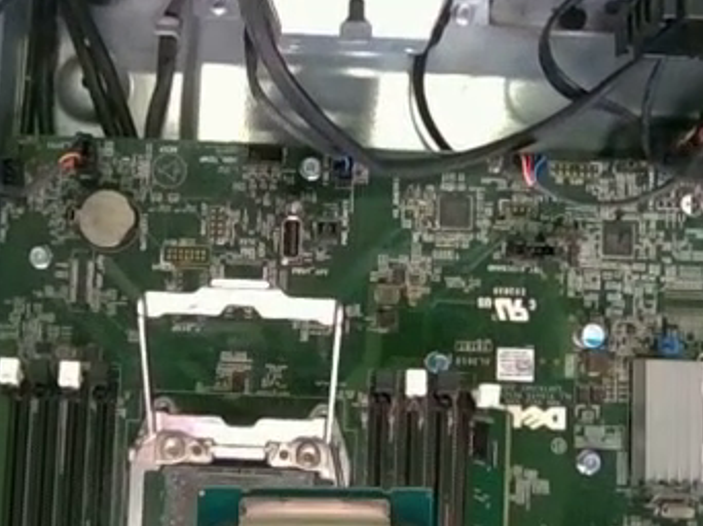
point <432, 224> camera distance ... 29.3cm
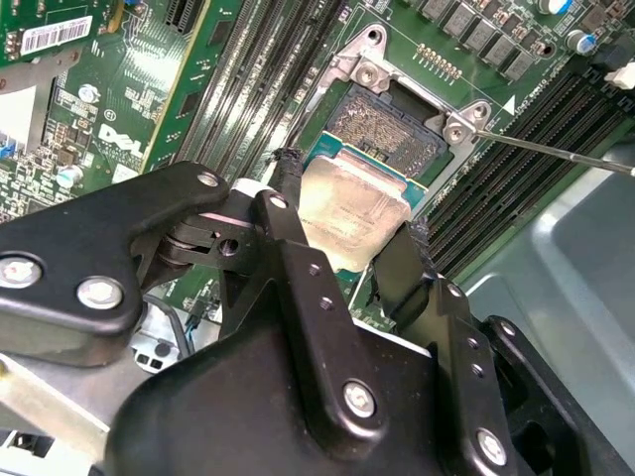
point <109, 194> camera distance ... 8.1cm
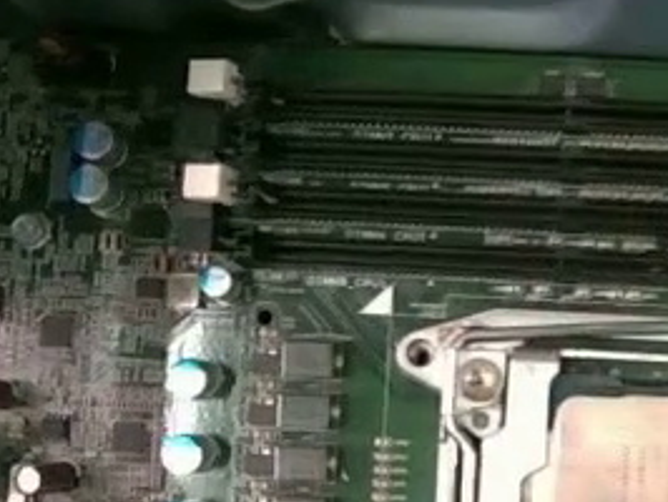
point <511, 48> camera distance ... 20.8cm
